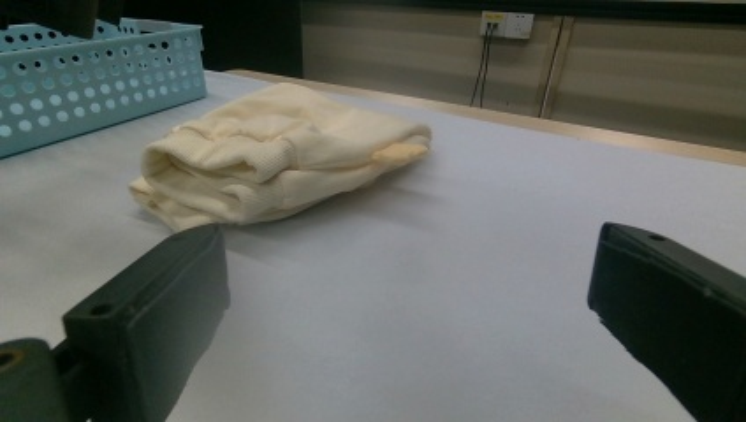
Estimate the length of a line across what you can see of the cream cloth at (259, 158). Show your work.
Real span ~ 19.1 cm
Endpoints: (143, 205), (374, 113)
Apparent span = sqrt((374 - 143)**2 + (205 - 113)**2) = 249 px
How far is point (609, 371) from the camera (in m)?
0.161
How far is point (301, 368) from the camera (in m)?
0.164
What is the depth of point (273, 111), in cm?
32.5
